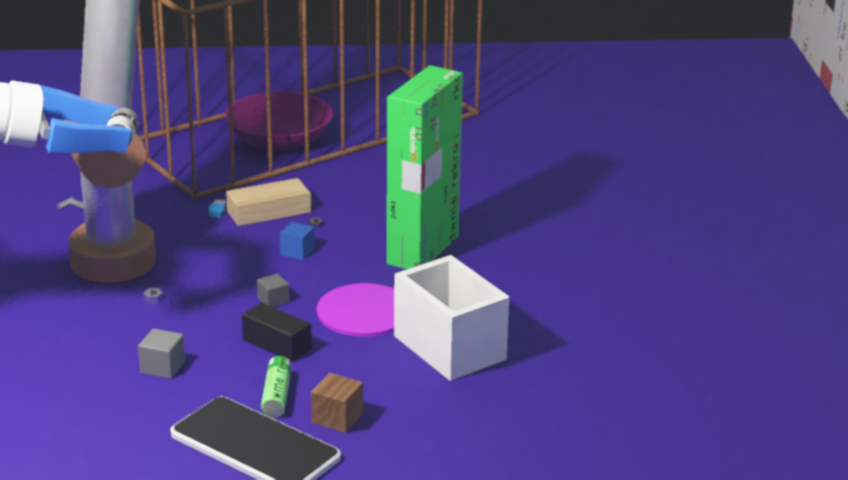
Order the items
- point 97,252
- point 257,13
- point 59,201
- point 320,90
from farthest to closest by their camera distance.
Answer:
point 257,13
point 320,90
point 59,201
point 97,252

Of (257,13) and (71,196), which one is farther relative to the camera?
(257,13)

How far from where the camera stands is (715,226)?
1.859 meters

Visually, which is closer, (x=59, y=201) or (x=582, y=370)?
(x=582, y=370)

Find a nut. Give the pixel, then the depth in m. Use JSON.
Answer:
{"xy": [153, 296], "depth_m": 1.697}

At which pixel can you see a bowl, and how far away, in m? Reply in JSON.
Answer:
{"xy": [282, 119], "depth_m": 2.061}

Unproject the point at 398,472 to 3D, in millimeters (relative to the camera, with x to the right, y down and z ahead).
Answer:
(-22, 198, 1466)

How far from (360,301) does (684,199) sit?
0.424 m

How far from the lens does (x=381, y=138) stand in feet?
6.635

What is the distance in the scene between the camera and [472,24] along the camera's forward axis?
413.0 cm

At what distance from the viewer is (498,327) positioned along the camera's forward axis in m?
1.598

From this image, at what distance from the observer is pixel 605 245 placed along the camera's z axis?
181.8cm

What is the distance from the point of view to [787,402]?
156.6 centimetres

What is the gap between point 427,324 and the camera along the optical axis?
1.597 m

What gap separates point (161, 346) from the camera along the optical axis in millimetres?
1576

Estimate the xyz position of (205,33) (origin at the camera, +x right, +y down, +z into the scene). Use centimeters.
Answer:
(-51.6, -48.8, 405.7)

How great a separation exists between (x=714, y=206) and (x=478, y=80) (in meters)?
0.346

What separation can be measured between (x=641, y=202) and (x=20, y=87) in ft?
2.380

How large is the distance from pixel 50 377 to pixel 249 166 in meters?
0.461
